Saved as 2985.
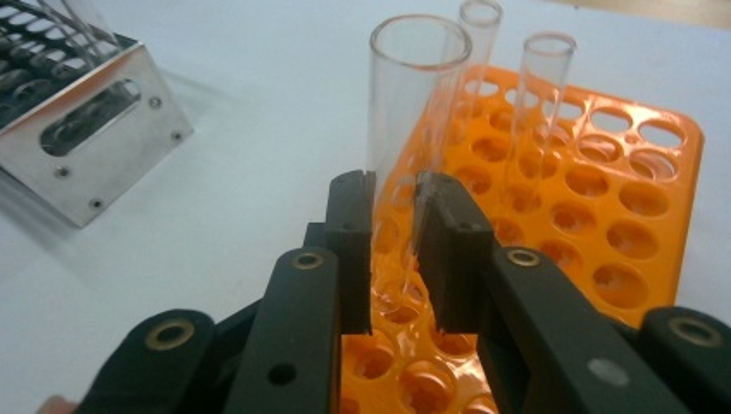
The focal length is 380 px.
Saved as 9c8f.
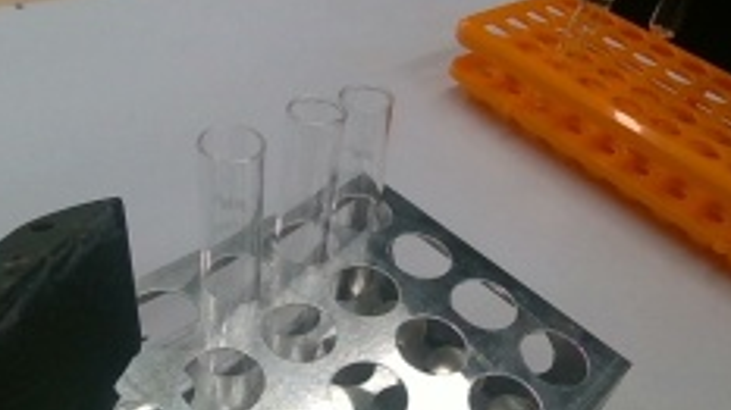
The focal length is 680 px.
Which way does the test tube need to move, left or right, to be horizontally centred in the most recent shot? right
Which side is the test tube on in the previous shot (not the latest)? right
